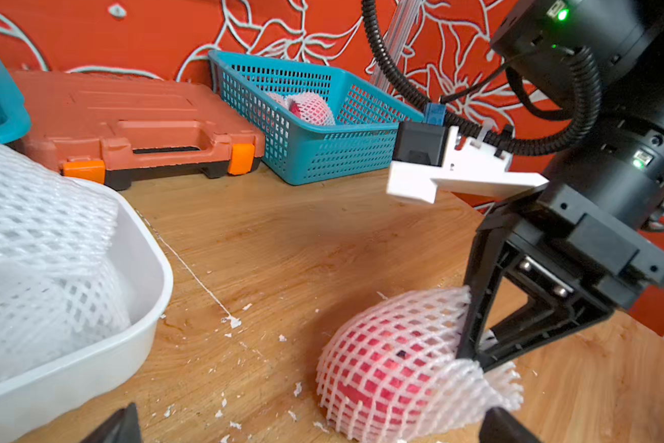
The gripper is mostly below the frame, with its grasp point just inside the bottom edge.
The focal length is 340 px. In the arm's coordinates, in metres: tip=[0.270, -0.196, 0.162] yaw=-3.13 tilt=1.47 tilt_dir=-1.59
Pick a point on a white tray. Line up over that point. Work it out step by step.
White tray: at (91, 366)
Where the gripper would land: below the image
Error right in the image ≈ -0.096 m
Error up in the image ≈ 0.065 m
Image right, in the arm's axes = (cos(yaw), sin(yaw)) = (cos(-3.13), sin(-3.13)) = (-1.000, -0.012)
Image up, in the arm's axes = (-sin(yaw), cos(yaw)) = (0.012, -1.000)
Move = error right × image right + error up × image up = -0.096 × (-1.000, -0.012) + 0.065 × (0.012, -1.000) = (0.097, -0.064) m
Goal = tip + move = (0.270, -0.196) + (0.097, -0.064) = (0.367, -0.260) m
Distance to move = √(0.097² + (-0.064)²) = 0.116 m
Lined up before moving (within 0.02 m)? 0.116 ≥ 0.02, so no
